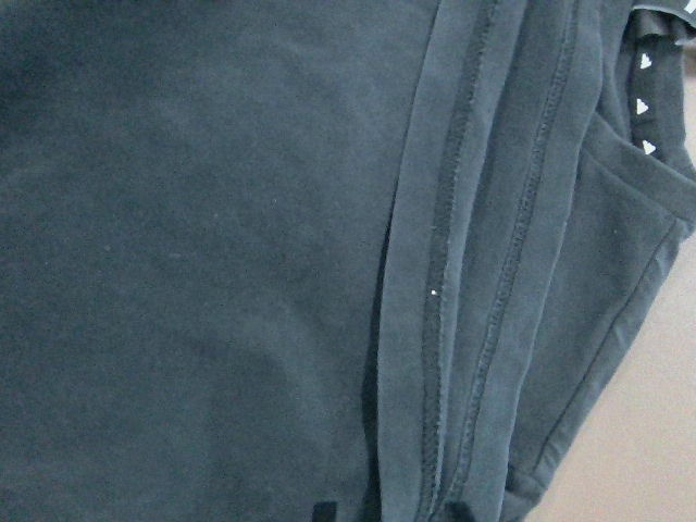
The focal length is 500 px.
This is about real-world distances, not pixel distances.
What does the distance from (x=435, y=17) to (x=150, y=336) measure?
15.6 centimetres

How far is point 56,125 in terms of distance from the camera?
0.506 ft

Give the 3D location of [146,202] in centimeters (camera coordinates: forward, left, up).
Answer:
(16.0, 6.4, 1.8)

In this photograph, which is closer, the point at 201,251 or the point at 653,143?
the point at 201,251

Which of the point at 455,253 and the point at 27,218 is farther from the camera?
the point at 455,253

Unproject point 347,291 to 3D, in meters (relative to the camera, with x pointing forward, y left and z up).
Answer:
(0.175, 0.001, -0.011)

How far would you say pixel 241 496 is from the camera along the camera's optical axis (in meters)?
0.159

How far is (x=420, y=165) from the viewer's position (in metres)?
0.187

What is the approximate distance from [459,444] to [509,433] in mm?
23

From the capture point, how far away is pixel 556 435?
0.654 feet

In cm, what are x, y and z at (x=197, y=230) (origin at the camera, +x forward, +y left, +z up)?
(16.3, 4.9, 1.0)

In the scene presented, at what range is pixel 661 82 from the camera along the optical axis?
0.225 metres

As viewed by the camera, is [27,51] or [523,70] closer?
[27,51]

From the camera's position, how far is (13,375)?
146mm

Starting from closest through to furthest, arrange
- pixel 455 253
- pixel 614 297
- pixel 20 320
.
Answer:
pixel 20 320 → pixel 455 253 → pixel 614 297

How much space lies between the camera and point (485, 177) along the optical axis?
0.646ft

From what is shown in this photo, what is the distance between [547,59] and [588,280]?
0.305 ft

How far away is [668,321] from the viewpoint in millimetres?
222

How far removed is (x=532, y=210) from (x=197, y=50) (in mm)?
138

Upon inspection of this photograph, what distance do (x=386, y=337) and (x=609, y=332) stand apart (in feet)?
0.329

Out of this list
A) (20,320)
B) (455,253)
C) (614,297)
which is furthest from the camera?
(614,297)

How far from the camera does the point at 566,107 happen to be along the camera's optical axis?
210 mm

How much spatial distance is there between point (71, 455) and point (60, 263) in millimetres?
57
